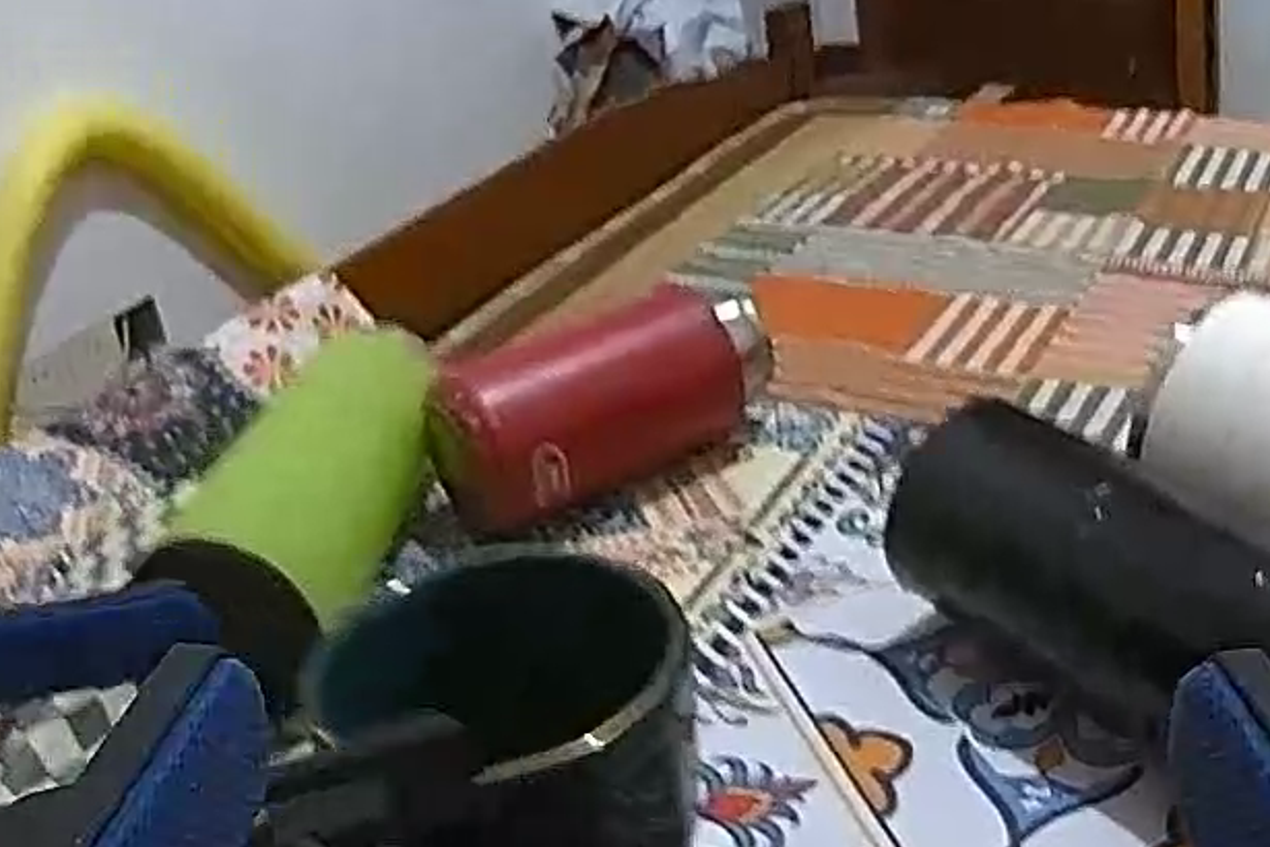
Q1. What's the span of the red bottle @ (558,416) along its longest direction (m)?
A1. 0.129 m.

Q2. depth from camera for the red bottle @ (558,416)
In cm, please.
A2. 43.1 cm.

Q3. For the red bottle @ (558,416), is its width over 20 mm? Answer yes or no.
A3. Yes.

